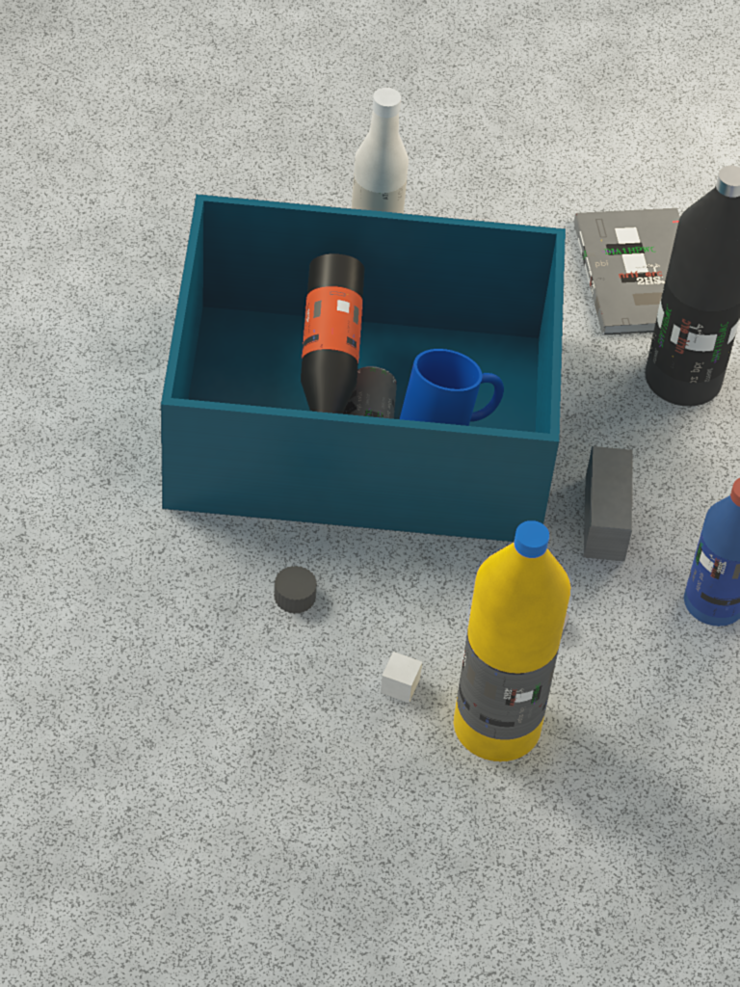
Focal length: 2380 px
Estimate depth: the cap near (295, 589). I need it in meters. Around 2.42 m.
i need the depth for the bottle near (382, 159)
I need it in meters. Around 2.63 m.
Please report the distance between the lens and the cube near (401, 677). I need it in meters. Around 2.36 m.
